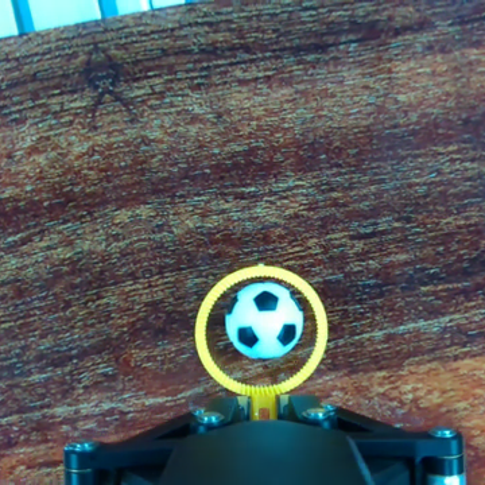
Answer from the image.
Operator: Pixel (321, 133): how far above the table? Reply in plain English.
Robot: Its height is 0.0 cm.
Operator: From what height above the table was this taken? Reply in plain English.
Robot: It's 28.9 cm up.
